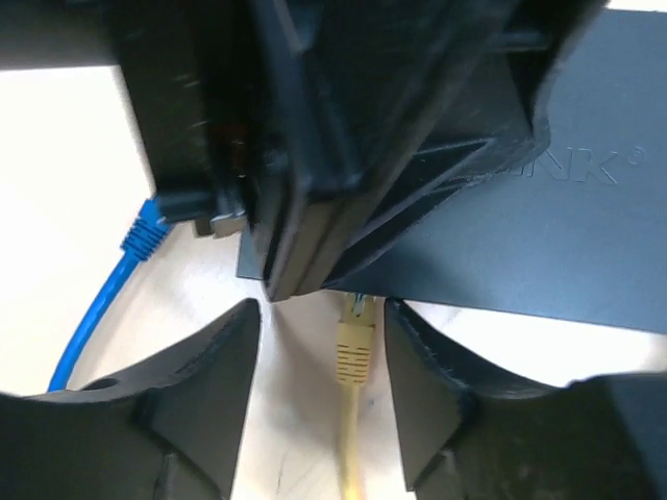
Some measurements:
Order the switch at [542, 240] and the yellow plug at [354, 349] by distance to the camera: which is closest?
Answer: switch
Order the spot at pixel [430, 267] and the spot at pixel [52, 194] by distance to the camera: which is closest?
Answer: spot at pixel [430, 267]
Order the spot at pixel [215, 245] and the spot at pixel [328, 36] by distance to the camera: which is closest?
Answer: spot at pixel [328, 36]
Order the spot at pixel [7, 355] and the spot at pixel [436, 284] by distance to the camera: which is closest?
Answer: spot at pixel [436, 284]
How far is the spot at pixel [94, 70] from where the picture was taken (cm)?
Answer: 17.3
